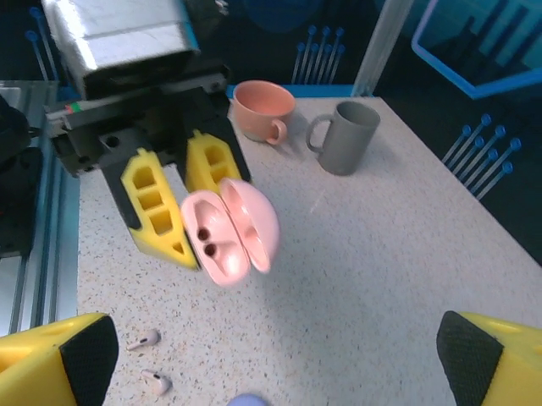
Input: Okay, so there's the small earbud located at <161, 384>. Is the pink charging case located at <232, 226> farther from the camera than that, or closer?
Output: closer
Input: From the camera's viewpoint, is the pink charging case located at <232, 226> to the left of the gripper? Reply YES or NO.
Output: YES
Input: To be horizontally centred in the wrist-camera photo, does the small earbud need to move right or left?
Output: right
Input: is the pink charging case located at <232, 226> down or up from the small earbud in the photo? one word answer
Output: up
